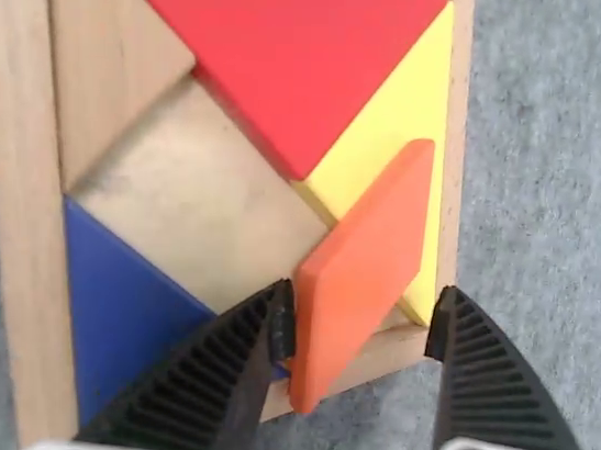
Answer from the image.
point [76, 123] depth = 3.5 in
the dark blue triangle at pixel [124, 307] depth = 4.0 in
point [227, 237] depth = 4.6 in
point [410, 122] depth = 5.3 in
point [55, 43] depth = 3.3 in
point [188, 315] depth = 4.3 in
